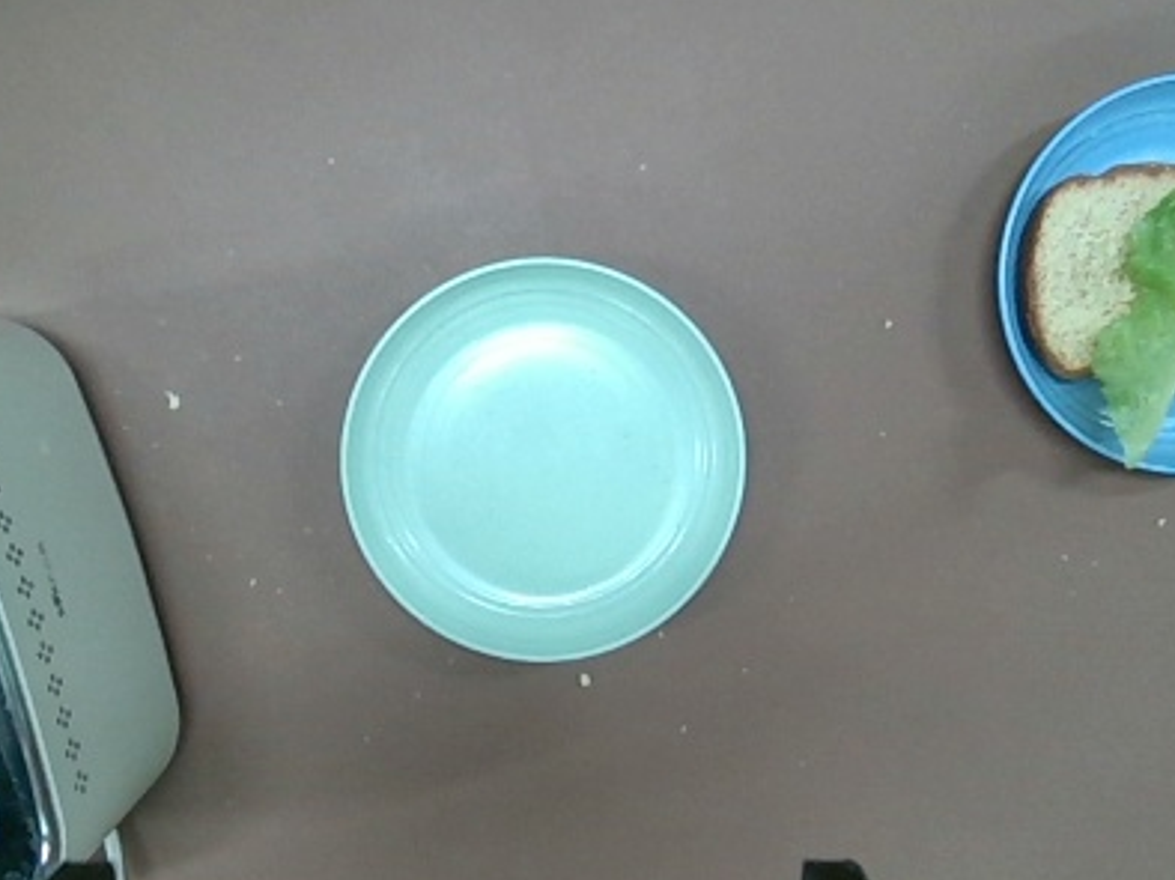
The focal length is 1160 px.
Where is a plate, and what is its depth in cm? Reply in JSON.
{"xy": [544, 437], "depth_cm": 58.5}
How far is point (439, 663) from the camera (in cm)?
60.0
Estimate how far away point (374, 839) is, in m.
0.605
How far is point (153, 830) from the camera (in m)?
0.602
